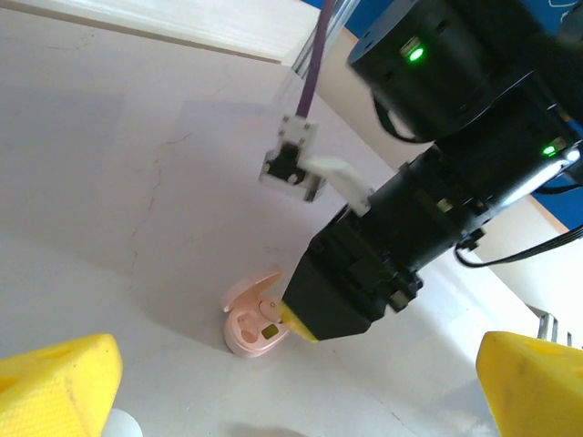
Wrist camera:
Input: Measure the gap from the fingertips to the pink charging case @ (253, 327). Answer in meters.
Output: 0.186 m
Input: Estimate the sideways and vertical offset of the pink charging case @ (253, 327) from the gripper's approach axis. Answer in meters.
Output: 0.032 m to the left, 0.120 m down
